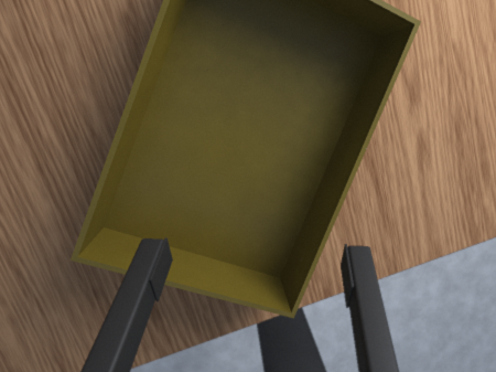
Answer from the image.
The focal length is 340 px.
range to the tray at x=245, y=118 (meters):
0.232
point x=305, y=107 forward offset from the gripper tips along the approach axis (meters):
0.123
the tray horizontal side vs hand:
left
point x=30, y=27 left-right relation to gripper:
left
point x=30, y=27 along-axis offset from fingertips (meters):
0.116
